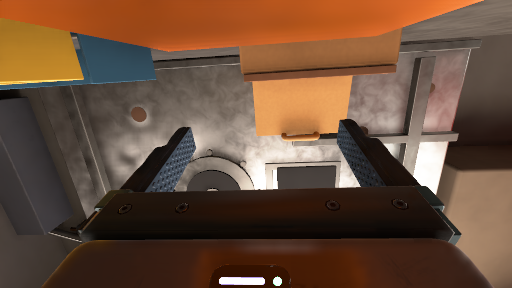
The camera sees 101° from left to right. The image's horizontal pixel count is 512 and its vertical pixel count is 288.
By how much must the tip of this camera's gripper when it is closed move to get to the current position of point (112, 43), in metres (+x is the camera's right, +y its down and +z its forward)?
(-0.173, -0.109, 0.082)

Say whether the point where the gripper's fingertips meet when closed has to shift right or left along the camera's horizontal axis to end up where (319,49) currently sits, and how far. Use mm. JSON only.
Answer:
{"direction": "right", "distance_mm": 58}

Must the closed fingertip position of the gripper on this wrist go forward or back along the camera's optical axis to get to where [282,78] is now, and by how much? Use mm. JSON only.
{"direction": "forward", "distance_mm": 57}

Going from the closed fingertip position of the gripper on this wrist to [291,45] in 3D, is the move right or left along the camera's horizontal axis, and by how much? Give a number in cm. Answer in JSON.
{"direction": "right", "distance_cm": 3.0}

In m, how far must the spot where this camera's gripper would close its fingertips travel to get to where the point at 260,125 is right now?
0.208

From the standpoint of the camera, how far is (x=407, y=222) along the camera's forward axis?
61 millimetres

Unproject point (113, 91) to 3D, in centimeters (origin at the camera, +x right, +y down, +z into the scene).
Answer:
(-68.9, -25.4, 102.5)

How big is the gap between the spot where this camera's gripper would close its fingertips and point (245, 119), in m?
0.877

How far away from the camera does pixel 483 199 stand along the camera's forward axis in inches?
46.50

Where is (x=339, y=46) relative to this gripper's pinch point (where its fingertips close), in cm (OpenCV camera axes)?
(7.7, -9.0, 4.7)

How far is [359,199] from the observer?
0.070 m

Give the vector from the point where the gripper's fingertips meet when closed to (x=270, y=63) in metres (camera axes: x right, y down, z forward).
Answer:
(0.009, -0.076, 0.056)

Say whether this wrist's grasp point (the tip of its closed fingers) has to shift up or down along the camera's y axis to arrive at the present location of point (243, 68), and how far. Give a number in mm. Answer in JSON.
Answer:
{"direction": "up", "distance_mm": 72}

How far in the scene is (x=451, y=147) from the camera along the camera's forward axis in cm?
143.7

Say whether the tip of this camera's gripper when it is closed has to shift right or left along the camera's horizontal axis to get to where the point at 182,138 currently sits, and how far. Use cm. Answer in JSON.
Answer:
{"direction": "left", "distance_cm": 5.7}

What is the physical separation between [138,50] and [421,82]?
1.053 metres

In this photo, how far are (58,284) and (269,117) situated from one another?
32.7cm

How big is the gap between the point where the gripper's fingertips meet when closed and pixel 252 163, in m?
0.948

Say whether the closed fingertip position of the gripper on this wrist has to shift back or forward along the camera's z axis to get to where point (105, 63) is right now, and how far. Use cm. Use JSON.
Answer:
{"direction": "forward", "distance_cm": 7.1}

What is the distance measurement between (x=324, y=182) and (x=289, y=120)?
0.818 m
